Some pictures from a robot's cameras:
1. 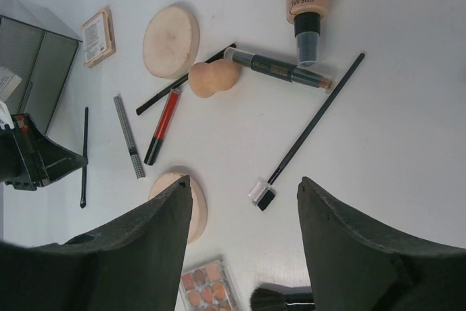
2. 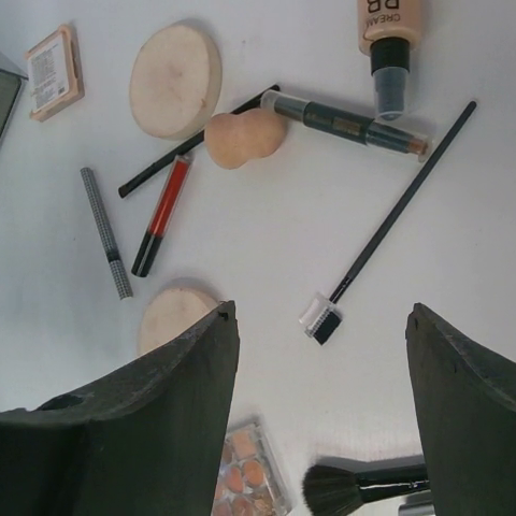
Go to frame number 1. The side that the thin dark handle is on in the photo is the right.
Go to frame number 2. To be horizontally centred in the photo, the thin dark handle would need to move left.
